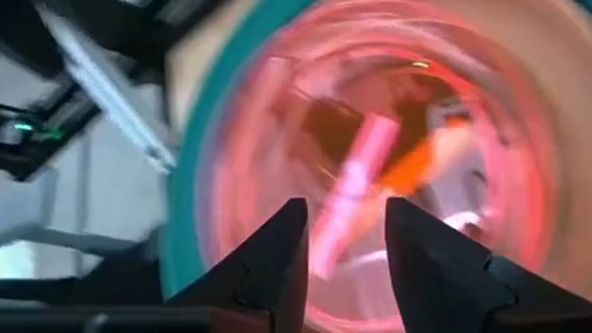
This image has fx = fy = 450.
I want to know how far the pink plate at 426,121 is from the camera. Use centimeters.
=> 17.8 centimeters
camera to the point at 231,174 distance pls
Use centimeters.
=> 22.8 centimeters
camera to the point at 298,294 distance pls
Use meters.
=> 0.080 meters
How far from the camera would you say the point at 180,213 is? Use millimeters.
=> 256 millimeters
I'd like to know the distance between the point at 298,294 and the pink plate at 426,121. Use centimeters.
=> 11.8 centimeters
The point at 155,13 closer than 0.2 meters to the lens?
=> No
